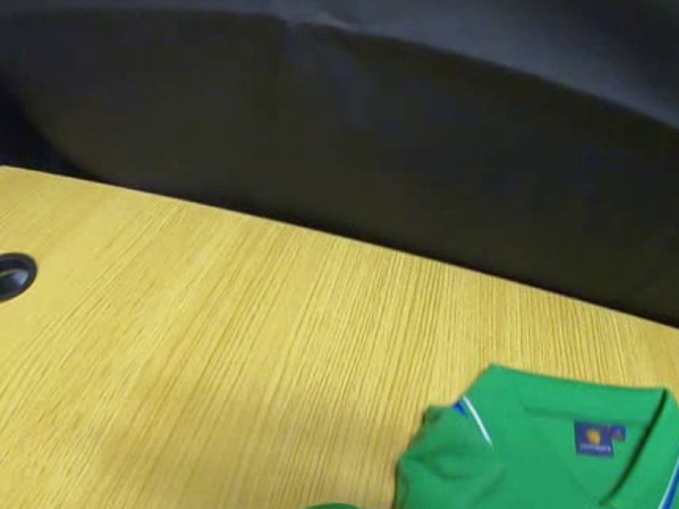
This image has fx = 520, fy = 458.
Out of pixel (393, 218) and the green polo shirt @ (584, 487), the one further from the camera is pixel (393, 218).
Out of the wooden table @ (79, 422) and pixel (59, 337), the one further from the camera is pixel (59, 337).
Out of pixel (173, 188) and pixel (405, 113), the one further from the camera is pixel (173, 188).
